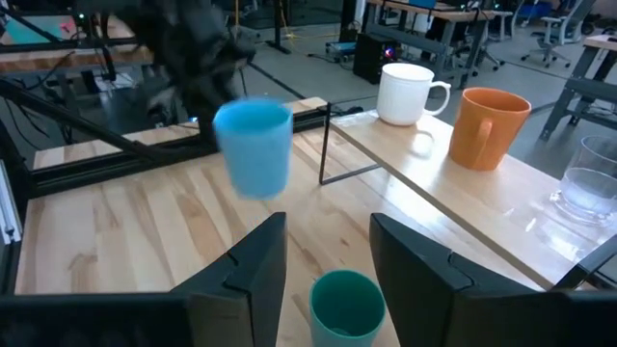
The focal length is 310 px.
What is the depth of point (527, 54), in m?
4.594
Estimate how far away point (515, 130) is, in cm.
41.5
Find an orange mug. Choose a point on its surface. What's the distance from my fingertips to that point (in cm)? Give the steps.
Where the fingertips would meet: pixel (337, 226), depth ≈ 10.9 cm
Orange mug: pixel (489, 131), depth ≈ 40.1 cm
Forward = object depth − fingertip depth = 40.1 − 10.9 = 29.2 cm
Right of the fingertips ≈ 22.5 cm
Down from the fingertips ≈ -7.3 cm
Distance = √(forward² + right² + down²) = √(29.2² + 22.5² + (-7.3)²) = 37.6 cm
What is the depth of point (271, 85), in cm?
345.9
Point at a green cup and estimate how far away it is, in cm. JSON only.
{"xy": [348, 304], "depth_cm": 35.9}
